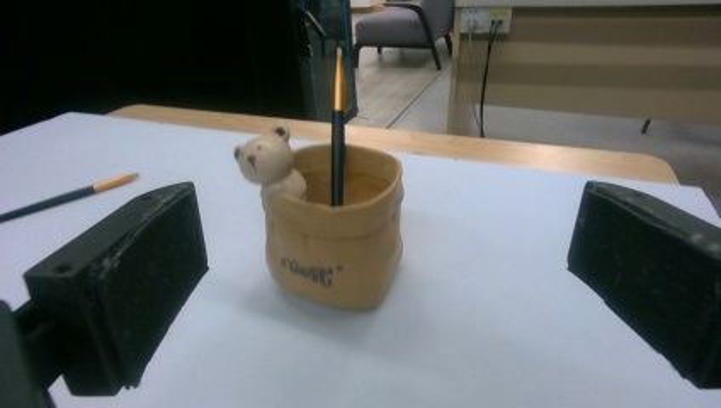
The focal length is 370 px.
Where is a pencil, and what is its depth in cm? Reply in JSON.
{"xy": [111, 182], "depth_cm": 36.3}
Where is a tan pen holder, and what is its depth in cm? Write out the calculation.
Position in the image: (334, 245)
Opposite edges: (267, 226), (398, 226)
Apparent size = 398 - 267 = 131 px
Real size ≈ 7.2 cm
Depth = focal length * real size / apparent size = 370 * 7.2 / 131 = 20.3 cm
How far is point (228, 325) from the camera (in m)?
0.22
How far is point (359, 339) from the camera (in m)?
0.20
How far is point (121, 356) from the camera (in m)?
0.06
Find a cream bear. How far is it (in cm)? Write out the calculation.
Position in the image: (264, 157)
Opposite edges: (259, 136), (277, 192)
Apparent size = sqrt((277 - 259)^2 + (192 - 136)^2) = 59 px
Real size ≈ 2.9 cm
Depth = focal length * real size / apparent size = 370 * 2.9 / 59 = 18.2 cm
